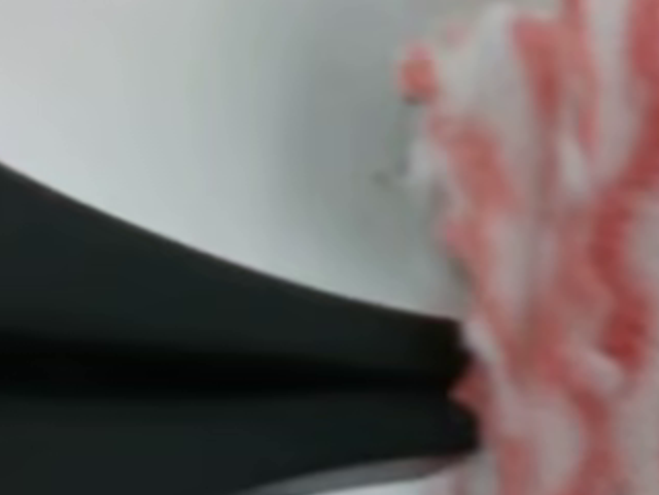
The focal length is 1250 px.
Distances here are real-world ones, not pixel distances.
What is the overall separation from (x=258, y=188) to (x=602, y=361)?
50 millimetres

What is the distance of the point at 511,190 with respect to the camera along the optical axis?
14.4 cm

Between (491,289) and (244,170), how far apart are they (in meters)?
0.04

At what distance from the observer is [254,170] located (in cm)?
16.3

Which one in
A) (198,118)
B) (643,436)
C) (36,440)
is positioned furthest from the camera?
(198,118)

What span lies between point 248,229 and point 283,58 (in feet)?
0.07

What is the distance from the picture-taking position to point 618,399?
13.9cm

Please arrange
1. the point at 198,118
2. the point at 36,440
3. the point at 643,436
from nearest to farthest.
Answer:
1. the point at 36,440
2. the point at 643,436
3. the point at 198,118

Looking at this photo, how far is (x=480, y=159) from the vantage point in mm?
145

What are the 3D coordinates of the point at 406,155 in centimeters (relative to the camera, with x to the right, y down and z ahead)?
(0.9, -1.1, 15.5)

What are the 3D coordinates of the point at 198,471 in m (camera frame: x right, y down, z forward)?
(-0.012, 0.020, 0.110)

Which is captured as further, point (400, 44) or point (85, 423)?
point (400, 44)

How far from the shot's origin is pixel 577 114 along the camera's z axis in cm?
14.1

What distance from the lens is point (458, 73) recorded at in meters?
0.15

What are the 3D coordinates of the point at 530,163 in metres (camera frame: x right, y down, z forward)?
(0.023, -0.009, 0.143)

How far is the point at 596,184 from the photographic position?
0.14 metres

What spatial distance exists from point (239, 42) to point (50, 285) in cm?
6.3

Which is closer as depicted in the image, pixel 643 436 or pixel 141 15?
pixel 643 436

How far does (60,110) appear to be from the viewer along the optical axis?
173 millimetres

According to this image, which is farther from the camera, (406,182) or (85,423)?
(406,182)

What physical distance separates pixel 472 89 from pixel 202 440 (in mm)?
57

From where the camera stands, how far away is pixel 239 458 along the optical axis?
0.369 ft
